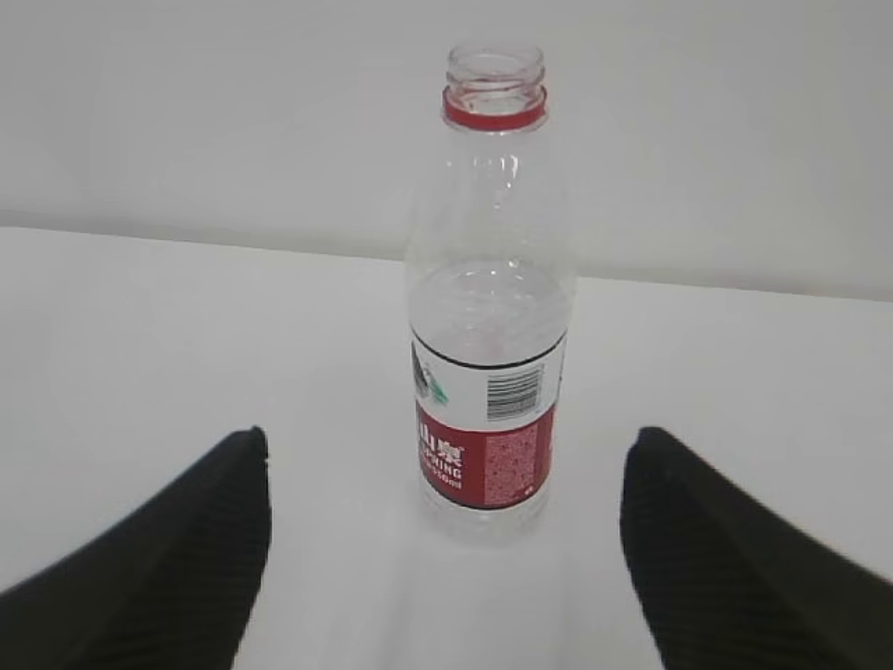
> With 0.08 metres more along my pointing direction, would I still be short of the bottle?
Yes
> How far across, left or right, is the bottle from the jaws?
Right: 0.019 metres
